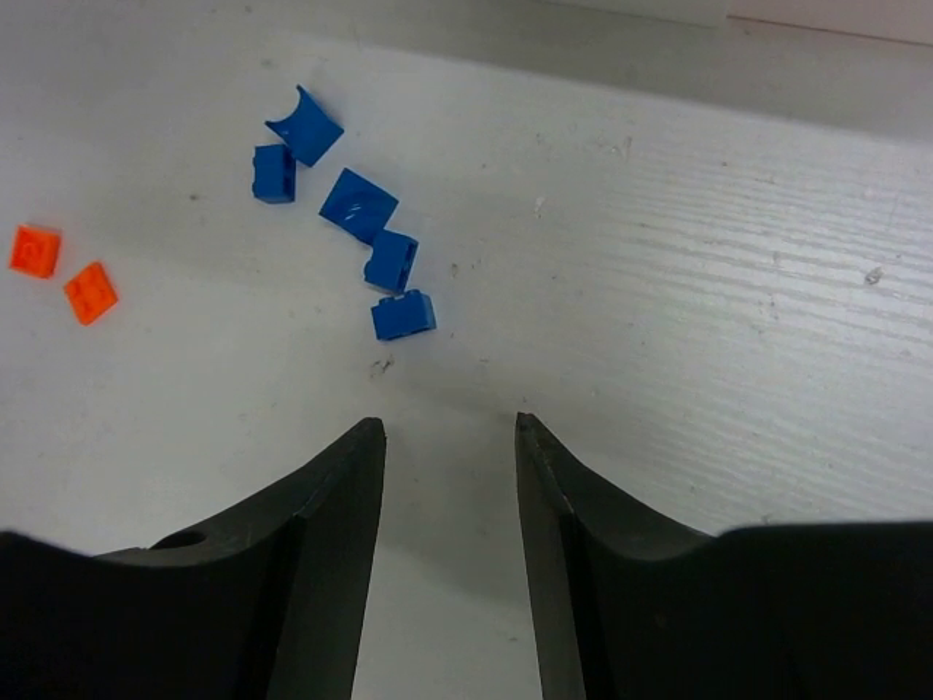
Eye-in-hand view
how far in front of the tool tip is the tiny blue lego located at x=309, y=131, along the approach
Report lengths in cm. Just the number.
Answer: 8.0
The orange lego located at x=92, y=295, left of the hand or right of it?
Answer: left
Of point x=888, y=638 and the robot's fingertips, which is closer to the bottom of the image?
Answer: point x=888, y=638
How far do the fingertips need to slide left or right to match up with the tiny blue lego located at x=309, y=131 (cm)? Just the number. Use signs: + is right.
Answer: -4.2
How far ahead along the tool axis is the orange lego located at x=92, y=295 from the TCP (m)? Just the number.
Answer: 0.060
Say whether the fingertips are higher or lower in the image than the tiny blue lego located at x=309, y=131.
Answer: lower
